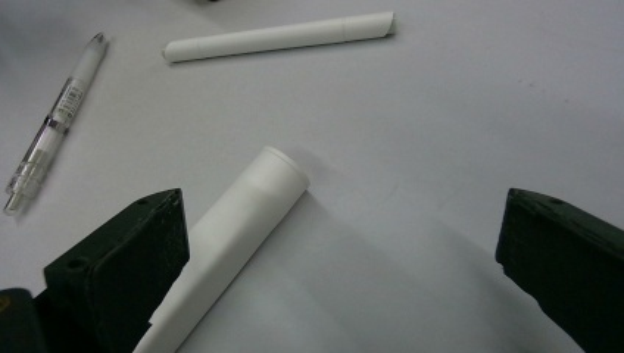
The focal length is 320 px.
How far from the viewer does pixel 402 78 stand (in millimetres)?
161

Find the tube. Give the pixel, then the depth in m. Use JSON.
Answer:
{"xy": [228, 243], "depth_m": 0.114}

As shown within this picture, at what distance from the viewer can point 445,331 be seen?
10.1 centimetres

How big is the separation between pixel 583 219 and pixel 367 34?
14.3 centimetres

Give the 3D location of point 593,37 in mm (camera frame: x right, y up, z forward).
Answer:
(133, 65, 150)

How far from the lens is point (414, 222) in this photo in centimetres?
12.2

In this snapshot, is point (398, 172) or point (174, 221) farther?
point (398, 172)

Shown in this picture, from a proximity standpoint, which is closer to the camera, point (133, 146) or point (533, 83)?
point (533, 83)

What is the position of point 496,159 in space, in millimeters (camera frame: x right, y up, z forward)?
(75, 7, 128)

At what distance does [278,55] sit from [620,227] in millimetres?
174

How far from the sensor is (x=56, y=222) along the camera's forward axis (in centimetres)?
15.9

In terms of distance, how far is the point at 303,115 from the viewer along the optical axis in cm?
16.2

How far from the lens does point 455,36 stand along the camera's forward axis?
0.169 meters

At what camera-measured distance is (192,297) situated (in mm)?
108

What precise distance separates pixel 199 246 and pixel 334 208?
0.177 ft

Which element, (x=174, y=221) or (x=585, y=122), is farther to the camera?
(x=585, y=122)

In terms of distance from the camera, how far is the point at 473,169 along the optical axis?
128mm
